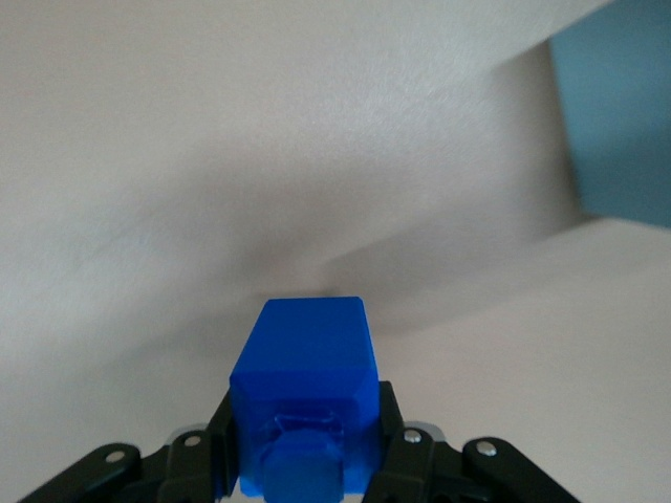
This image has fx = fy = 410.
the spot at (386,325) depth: 0.230 metres.
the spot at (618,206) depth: 0.182 metres.
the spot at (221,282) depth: 0.225 metres.
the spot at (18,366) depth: 0.236 metres.
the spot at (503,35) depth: 0.199 metres.
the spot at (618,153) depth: 0.170 metres.
